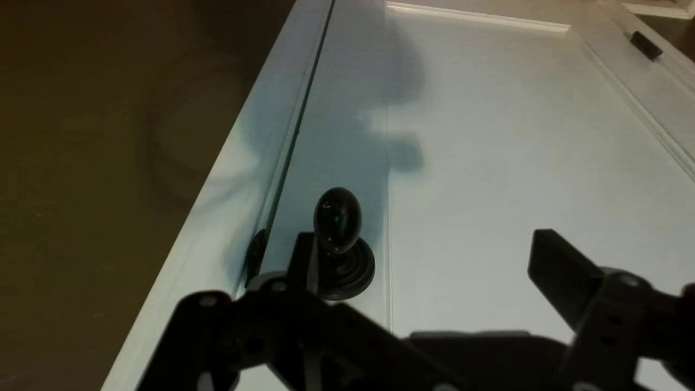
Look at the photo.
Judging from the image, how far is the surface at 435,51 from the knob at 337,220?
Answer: Roughly 46.1 cm.
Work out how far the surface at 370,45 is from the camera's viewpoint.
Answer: Roughly 62.3 cm.
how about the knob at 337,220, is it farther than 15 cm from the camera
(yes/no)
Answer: Yes.
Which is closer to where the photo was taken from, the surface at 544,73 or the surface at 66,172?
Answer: The surface at 66,172.
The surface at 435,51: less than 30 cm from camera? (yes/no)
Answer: No.
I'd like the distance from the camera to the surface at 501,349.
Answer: Roughly 9.1 cm.
